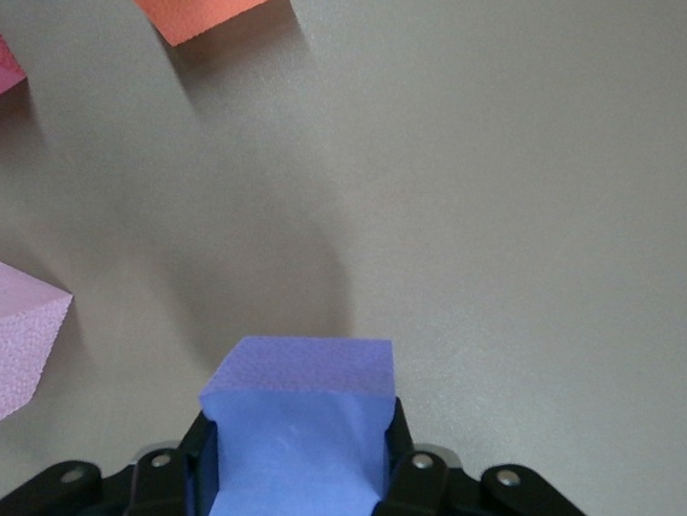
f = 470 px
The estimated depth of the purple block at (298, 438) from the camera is 0.130 m.
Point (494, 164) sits 0.227 m from the camera.
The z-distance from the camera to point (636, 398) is 0.244 m.
